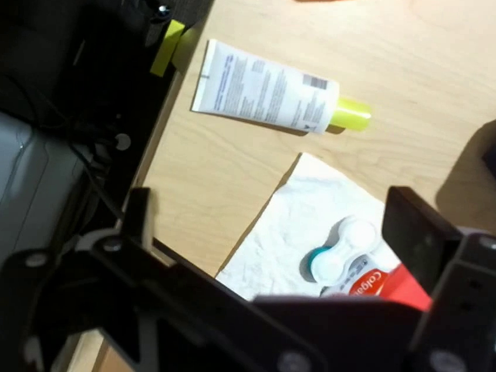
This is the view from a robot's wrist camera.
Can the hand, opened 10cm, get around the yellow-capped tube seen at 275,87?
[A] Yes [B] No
A
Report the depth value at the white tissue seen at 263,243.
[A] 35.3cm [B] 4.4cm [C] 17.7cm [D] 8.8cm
A
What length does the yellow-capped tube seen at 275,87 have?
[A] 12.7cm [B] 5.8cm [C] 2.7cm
A
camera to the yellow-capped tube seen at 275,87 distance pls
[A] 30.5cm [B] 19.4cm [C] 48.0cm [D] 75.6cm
A
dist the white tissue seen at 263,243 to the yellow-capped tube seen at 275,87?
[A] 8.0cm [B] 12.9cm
B
